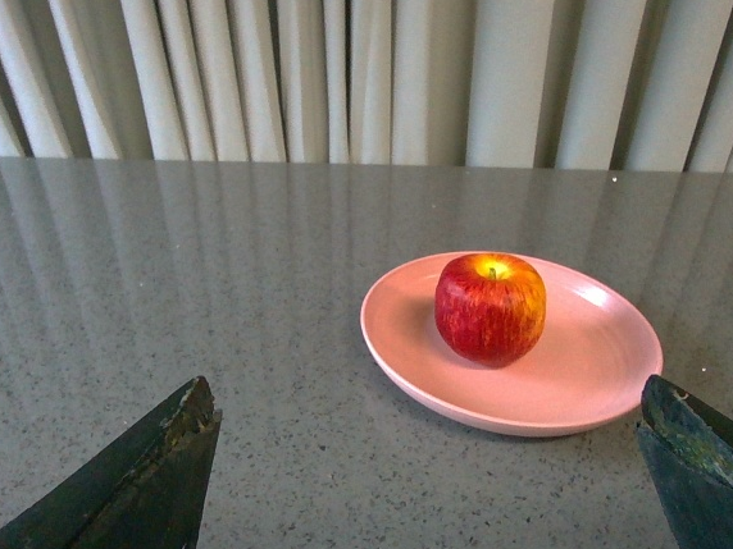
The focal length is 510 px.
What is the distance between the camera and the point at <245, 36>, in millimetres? Depth: 639 millimetres.
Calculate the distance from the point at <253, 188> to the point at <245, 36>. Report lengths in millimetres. 190 millimetres
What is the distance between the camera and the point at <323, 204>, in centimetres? Somewhere near 60.6 centimetres.
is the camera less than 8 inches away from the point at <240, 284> nope
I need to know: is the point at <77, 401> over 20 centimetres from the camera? yep
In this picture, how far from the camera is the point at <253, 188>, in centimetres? 65.0 centimetres.
